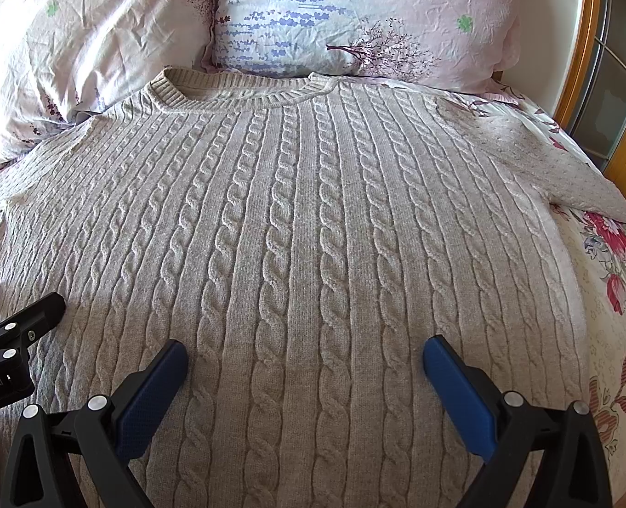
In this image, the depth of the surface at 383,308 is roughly 11.2 cm.
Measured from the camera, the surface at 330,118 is 19.5 cm away.
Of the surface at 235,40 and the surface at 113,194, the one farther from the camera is the surface at 235,40.
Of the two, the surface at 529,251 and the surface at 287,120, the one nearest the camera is the surface at 529,251.
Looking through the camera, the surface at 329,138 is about 17.8 cm away.
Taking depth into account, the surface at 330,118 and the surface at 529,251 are 16.4 cm apart.
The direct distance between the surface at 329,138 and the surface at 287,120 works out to 4.1 cm.
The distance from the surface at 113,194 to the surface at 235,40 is 22.0 cm.
